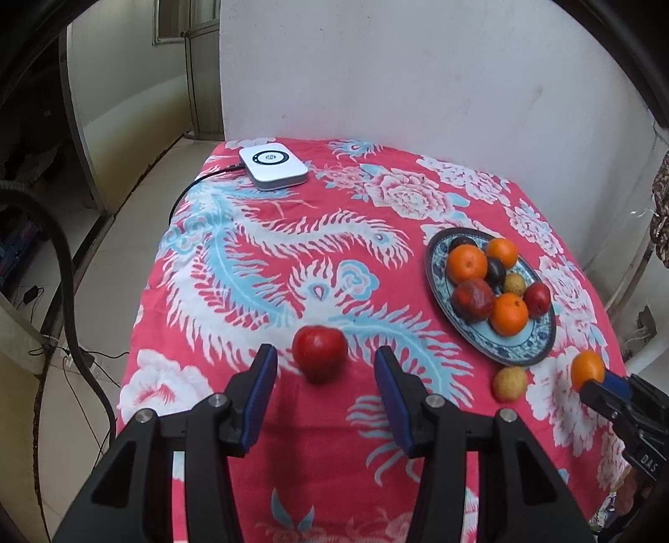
Point column 419, row 237 and point column 248, row 150 differ in depth, and the closer of them is point column 419, row 237.
Point column 212, row 181 is at a depth of ten inches.
In the depth comparison of point column 124, row 214 and point column 388, row 104, the closer one is point column 388, row 104.
Point column 225, row 342 lies at roughly six inches from the camera.
The depth of point column 232, row 425 is three inches.
The straight-line distance between point column 124, row 214 and point column 419, row 237 is fifty-eight inches.
The straight-line distance between point column 225, row 342 and point column 232, row 425 is three inches.
